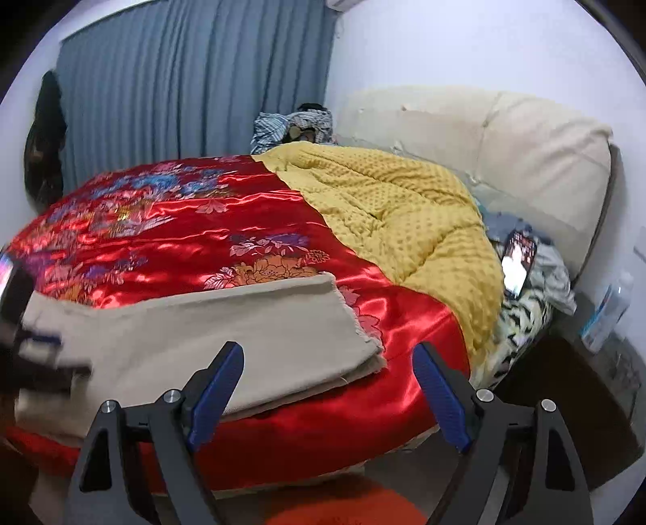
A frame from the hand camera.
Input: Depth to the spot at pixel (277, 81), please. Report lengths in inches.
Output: About 74.3 in.
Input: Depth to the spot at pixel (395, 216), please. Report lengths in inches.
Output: About 19.7 in.
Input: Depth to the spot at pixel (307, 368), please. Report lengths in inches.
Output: About 8.2 in.
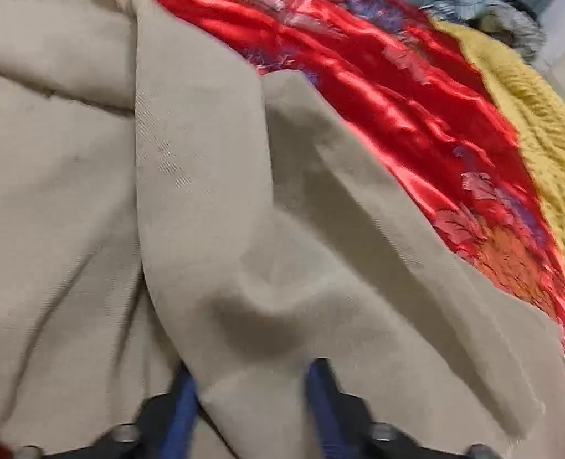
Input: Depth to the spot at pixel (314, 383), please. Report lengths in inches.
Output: About 4.0 in.
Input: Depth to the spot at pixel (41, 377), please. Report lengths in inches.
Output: About 3.5 in.
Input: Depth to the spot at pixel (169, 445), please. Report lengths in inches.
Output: About 2.6 in.
